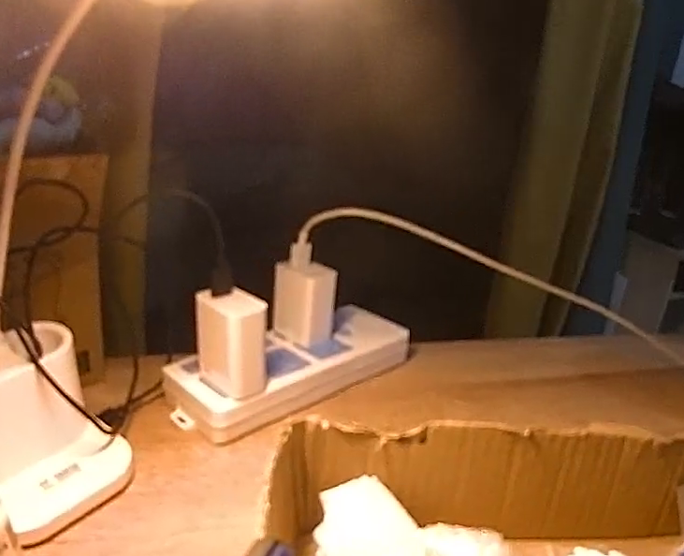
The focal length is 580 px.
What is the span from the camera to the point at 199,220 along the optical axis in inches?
23.59

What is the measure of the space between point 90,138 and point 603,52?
2.642 feet

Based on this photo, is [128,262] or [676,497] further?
[128,262]

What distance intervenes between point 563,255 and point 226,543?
0.89 metres

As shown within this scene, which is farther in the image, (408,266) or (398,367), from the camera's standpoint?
(408,266)

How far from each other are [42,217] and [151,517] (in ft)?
0.62

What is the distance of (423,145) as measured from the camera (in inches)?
32.85

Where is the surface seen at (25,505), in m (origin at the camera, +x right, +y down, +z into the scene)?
(-0.176, 0.106, 0.257)

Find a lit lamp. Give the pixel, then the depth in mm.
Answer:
(45, 443), 291 mm

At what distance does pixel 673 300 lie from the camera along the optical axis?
1.12m

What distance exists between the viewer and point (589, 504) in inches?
10.22

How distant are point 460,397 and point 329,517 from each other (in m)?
0.22

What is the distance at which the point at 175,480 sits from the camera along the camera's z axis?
0.31 metres

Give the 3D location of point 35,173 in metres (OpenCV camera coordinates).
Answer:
(-0.186, -0.070, 0.308)

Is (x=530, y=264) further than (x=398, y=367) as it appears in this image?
Yes

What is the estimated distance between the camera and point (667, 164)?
4.886 ft

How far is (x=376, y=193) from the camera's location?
808 millimetres

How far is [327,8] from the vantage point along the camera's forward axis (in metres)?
0.68
